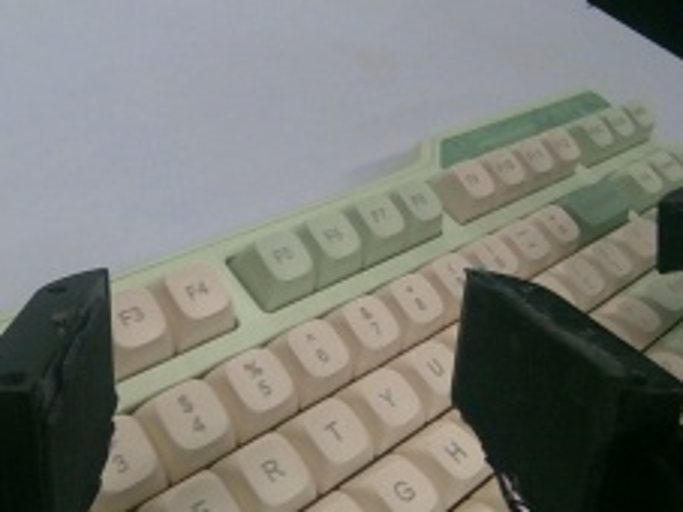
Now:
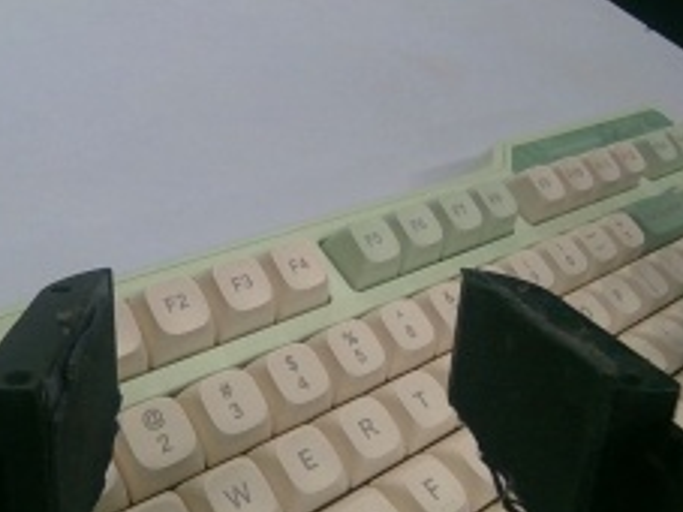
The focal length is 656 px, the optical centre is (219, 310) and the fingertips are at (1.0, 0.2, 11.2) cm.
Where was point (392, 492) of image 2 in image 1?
[361, 496]
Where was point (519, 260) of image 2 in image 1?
[443, 265]
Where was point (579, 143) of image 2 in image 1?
[512, 132]
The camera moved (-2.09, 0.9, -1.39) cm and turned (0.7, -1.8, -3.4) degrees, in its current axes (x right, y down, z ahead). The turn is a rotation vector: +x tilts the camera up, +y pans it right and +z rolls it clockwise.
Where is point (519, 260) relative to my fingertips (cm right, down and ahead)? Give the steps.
Match in image 1: (443, 265)
Lens distortion: small
With the camera's turn undone = (443, 265) rotated by (-0.7, 1.8, 3.4) degrees = (468, 287)
Disparity in x = 468 - 519 = -51 px
Pixels from centre = 468 - 219 = 249 px
Depth = (focal length × move right - pixels from centre × move ahead) / disparity = (656 × (-2.09) - 249 × (-1.39)) / (-51) = (-1371.04 - (-346.11)) / (-51) = -1024.93 / (-51) = 20.1 cm
Right of the camera = (x - centre x) × depth / focal length = (519 - 219) × 20.1 / 656 = 9.2 cm
Down from the camera = (y - centre y) × depth / focal length = (260 - 310) × 20.1 / 656 = -1.5 cm
Offset = (right, down, depth) - fingertips = (9.2, -1.5, 20.1) - (1.0, 0.2, 11.2) = (8.2, -1.7, 8.9) cm
Would the fingertips close on that exact spot? no
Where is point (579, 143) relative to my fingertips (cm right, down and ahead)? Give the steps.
Match in image 1: (512, 132)
Lens distortion: small
With the camera's turn undone = (512, 132) rotated by (-0.7, 1.8, 3.4) degrees = (546, 156)
Disparity in x = 546 - 579 = -33 px
Pixels from centre = 546 - 219 = 327 px
Depth = (focal length × move right - pixels from centre × move ahead) / disparity = (656 × (-2.09) - 327 × (-1.39)) / (-33) = (-1371.04 - (-454.53)) / (-33) = -916.51 / (-33) = 27.8 cm
Right of the camera = (x - centre x) × depth / focal length = (579 - 219) × 27.8 / 656 = 15.3 cm
Down from the camera = (y - centre y) × depth / focal length = (143 - 310) × 27.8 / 656 = -7.1 cm
Offset = (right, down, depth) - fingertips = (15.3, -7.1, 27.8) - (1.0, 0.2, 11.2) = (14.3, -7.3, 16.6) cm
Would the fingertips close on that exact spot? no
